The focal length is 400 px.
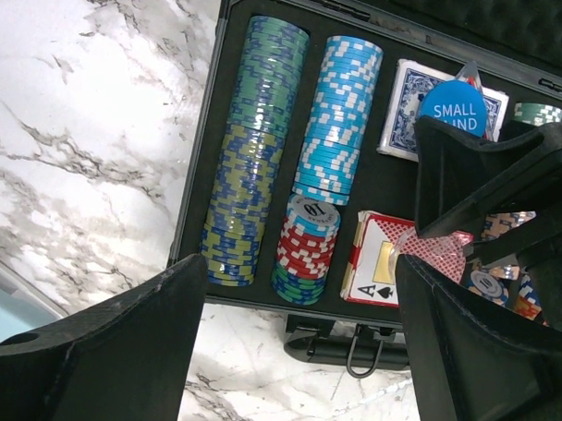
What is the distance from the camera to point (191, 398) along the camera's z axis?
342mm

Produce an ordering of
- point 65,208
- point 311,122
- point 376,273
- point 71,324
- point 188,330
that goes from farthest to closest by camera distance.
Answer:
point 65,208 > point 376,273 > point 311,122 > point 188,330 > point 71,324

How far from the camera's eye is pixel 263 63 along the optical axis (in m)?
0.245

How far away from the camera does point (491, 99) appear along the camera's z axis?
278 mm

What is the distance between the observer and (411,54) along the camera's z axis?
0.889ft

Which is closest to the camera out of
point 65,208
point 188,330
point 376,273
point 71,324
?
point 71,324

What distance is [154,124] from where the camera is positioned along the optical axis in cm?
30.4

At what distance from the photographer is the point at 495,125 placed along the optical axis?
0.924ft

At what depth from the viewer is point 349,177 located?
0.263 meters

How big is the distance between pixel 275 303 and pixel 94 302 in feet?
0.466

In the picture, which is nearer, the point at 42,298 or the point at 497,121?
the point at 497,121

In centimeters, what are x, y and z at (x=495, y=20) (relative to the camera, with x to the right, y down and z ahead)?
(15.5, -13.8, 27.4)

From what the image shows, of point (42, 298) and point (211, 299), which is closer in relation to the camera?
point (211, 299)

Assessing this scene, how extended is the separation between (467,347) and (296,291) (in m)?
0.199

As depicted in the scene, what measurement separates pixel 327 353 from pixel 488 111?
22.8 cm

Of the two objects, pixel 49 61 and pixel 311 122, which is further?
pixel 49 61

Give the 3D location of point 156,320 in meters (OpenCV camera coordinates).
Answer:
(-0.031, 0.028, 0.104)

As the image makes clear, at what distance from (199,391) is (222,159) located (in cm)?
20.5

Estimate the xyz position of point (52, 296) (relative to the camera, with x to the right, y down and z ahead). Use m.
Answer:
(-0.169, 0.064, 0.314)

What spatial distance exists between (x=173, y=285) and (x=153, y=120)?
0.710 feet

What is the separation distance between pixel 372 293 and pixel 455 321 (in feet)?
0.677

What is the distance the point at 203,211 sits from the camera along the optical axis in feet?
0.875

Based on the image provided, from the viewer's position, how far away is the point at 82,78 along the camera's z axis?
293 millimetres
